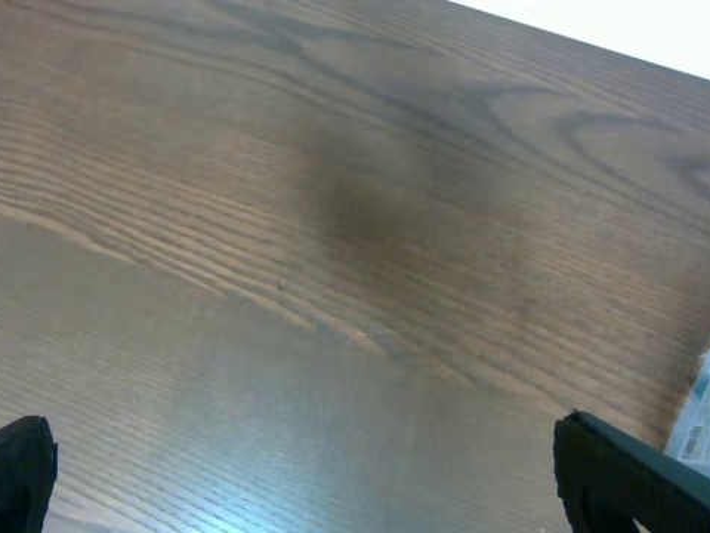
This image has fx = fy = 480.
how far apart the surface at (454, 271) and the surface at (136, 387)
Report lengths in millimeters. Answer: approx. 273mm
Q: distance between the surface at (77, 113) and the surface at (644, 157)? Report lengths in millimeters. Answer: approx. 520mm
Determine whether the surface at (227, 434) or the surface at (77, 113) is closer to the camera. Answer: the surface at (227, 434)
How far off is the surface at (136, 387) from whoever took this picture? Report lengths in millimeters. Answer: approx. 365mm
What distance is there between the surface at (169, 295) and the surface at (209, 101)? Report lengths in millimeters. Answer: approx. 185mm
